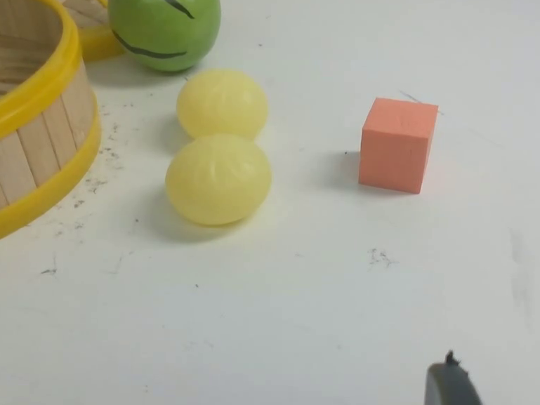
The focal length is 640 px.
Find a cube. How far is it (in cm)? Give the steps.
Position in the image: (399, 126)
Edges: (386, 188), (403, 101)
Size in the image = √((403 - 386)² + (188 - 101)²) = 89 px
Actual size ≈ 4.8 cm
Distance = focal length × actual size / size in the image = 640 × 4.8 / 89 = 34.5 cm
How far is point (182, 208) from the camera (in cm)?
32.7
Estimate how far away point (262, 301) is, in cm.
30.2
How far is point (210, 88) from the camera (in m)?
0.371
